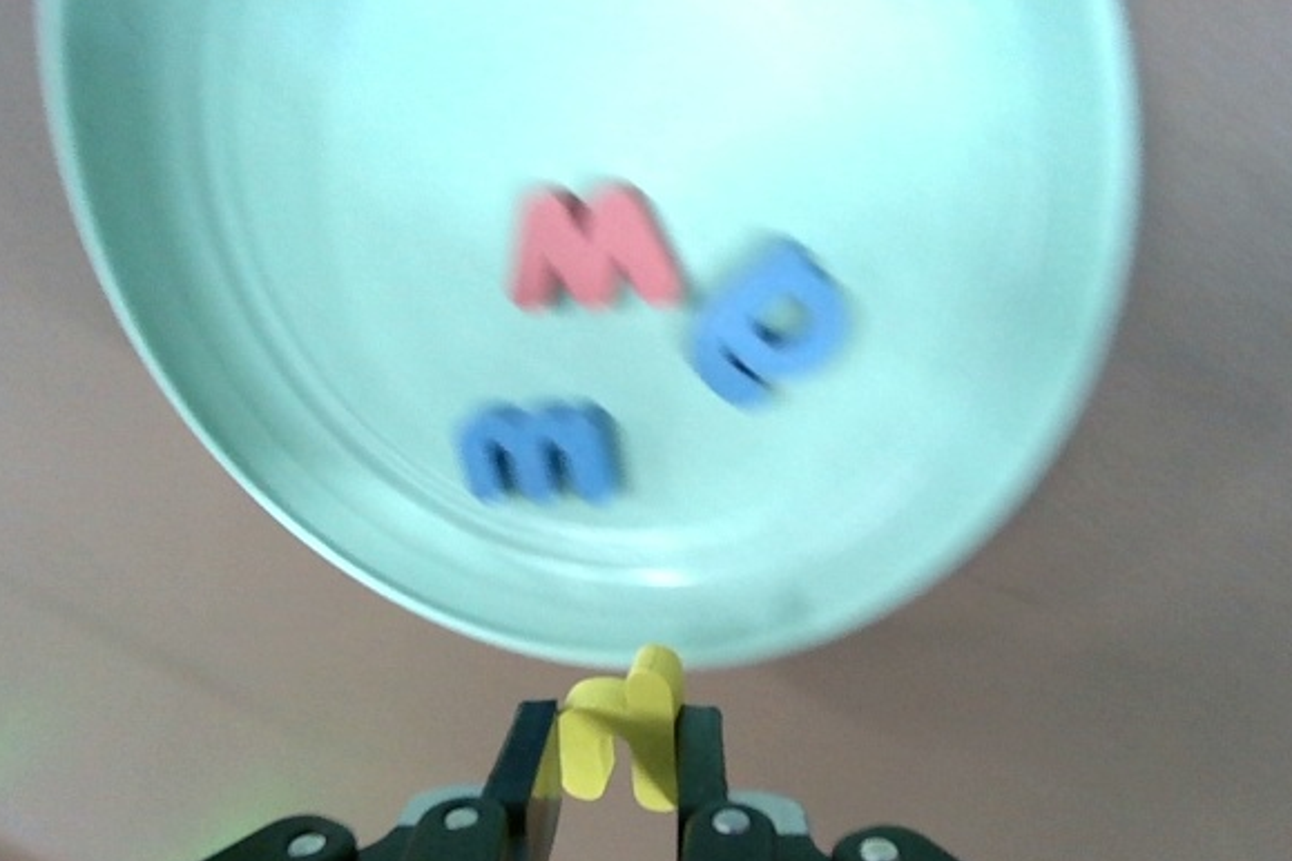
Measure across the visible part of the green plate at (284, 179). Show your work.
Real span: about 19.6 cm
Edges: (105, 288), (1121, 288)
Span in the image = 1121 - 105 = 1016 px
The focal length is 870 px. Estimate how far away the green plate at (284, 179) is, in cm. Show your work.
Distance = focal length * real span / span in the image = 870 * 19.6 / 1016 = 16.8 cm
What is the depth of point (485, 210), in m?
0.182
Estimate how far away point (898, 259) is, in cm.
16.7
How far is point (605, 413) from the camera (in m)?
0.199
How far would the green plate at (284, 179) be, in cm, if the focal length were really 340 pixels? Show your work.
Distance = focal length * real span / span in the image = 340 * 19.6 / 1016 = 6.6 cm
